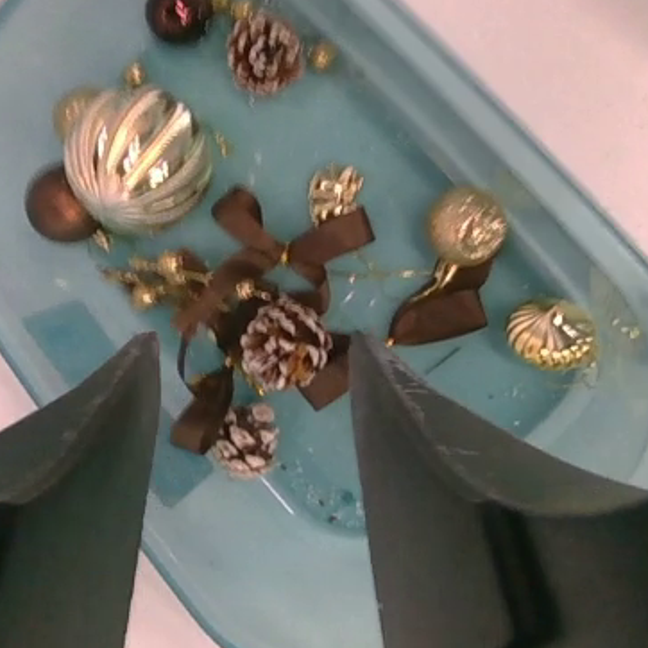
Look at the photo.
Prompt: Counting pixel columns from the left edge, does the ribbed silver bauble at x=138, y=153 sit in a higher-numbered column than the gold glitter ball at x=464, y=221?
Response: no

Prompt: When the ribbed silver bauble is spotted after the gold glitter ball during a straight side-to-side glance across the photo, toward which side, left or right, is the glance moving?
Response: left

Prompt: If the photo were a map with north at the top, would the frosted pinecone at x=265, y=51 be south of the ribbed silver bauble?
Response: no

